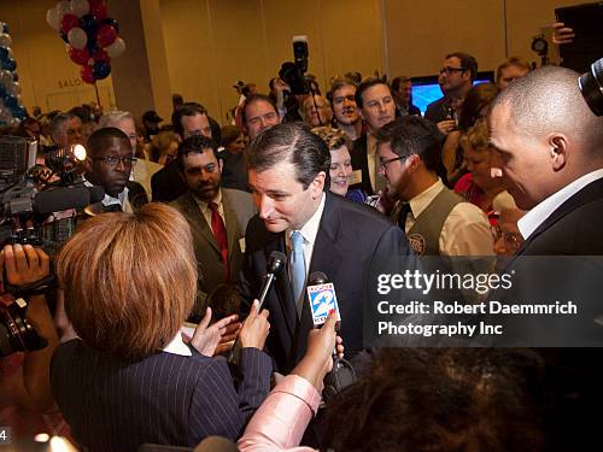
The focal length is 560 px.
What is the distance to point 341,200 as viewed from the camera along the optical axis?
6.07ft

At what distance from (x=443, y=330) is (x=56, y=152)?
1.47 metres

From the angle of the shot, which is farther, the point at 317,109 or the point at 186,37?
the point at 186,37

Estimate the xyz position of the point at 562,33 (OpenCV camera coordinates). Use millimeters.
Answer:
(1357, -1003, 2908)

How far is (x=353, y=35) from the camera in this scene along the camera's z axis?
10.0 m

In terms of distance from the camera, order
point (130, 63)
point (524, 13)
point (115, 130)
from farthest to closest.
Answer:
point (130, 63), point (524, 13), point (115, 130)

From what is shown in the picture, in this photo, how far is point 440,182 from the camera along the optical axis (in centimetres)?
211

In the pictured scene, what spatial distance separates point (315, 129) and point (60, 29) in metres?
5.69

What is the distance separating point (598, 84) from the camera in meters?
1.23

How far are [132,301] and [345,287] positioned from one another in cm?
77

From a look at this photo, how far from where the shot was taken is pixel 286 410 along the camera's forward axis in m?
1.08

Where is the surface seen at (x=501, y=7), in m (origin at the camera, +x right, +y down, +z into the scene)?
(2.11, -2.31, 5.91)

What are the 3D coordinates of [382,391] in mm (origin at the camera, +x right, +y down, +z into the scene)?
(98, 198, 669)

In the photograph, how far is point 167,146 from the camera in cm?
422

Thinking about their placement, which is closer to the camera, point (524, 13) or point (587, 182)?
point (587, 182)

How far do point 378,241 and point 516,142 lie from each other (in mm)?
497

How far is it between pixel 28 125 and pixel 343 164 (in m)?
5.68

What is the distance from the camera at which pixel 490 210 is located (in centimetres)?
230

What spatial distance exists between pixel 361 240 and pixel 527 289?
1.98 ft

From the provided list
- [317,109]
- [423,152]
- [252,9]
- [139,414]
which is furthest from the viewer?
[252,9]

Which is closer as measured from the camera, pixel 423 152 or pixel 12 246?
pixel 12 246

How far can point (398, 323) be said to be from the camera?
61.2 inches

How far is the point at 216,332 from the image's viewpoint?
1561 millimetres
